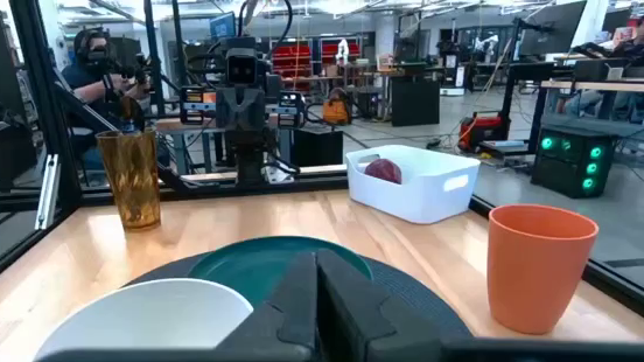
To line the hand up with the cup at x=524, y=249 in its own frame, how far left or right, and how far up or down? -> 19.7 centimetres right and 8.5 centimetres down
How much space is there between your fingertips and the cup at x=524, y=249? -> 28.2 centimetres
